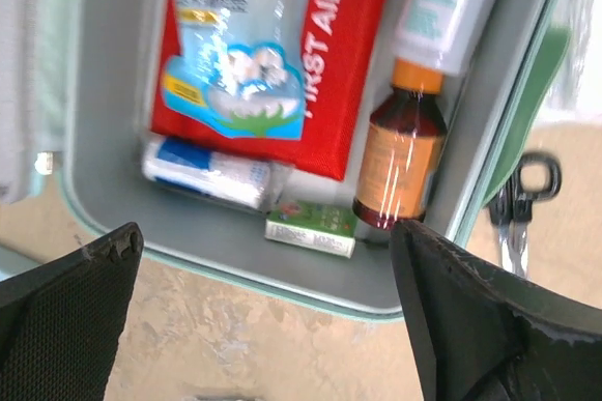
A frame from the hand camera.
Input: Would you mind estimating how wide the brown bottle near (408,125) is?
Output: 4.1 cm
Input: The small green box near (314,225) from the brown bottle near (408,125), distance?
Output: 8.8 cm
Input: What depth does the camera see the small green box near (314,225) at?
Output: 28.3 cm
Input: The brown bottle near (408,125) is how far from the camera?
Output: 24.4 cm
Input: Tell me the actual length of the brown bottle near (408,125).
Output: 9.4 cm
